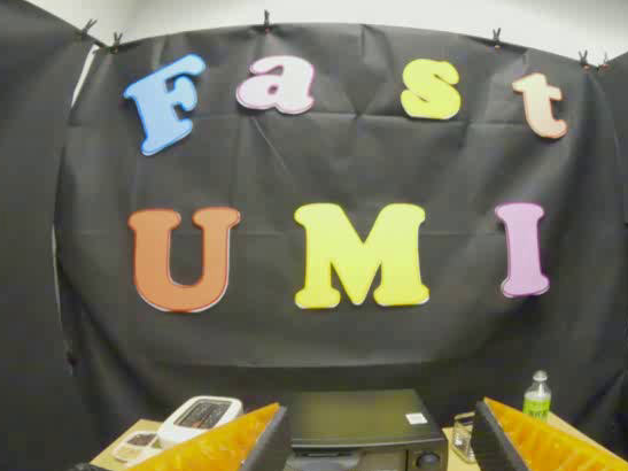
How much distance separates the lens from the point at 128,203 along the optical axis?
965 mm

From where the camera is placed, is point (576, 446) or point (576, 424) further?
point (576, 424)

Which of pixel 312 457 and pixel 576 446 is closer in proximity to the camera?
pixel 576 446

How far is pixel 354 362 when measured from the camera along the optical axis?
874mm

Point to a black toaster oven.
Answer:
[361,450]

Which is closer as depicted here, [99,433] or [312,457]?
[312,457]

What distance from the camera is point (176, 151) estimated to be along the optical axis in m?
1.00

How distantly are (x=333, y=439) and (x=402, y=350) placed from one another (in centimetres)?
44.7

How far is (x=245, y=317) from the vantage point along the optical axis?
2.972ft

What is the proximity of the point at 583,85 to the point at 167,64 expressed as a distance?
4.865 ft

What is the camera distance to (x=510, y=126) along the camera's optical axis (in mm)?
997

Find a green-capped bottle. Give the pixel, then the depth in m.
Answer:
(536,396), 0.580 m

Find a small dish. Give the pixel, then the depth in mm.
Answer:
(138, 446), 638 mm

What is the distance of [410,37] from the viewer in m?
1.06

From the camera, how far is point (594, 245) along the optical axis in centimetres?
89.6

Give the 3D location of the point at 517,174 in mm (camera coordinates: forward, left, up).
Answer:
(969, -593, 224)

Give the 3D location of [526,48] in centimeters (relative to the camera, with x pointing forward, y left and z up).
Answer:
(103.9, -73.4, 83.5)

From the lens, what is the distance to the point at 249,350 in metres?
0.89

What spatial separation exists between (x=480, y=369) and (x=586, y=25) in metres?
1.62

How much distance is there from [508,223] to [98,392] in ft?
4.37
